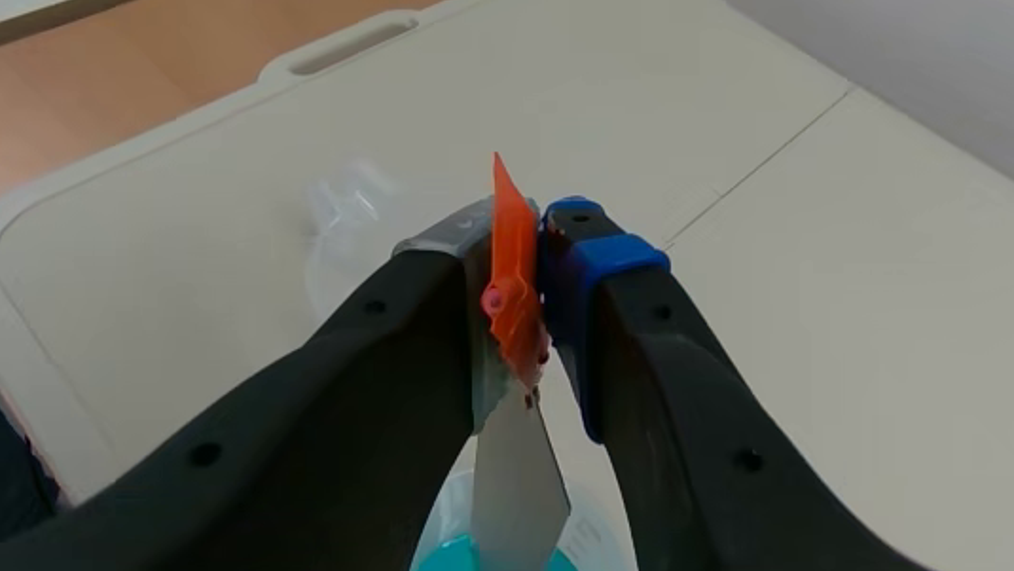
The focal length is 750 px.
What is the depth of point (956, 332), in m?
0.44
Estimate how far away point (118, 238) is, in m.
0.40
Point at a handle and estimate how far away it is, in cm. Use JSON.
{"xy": [325, 52], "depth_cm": 53.3}
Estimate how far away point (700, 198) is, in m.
0.48
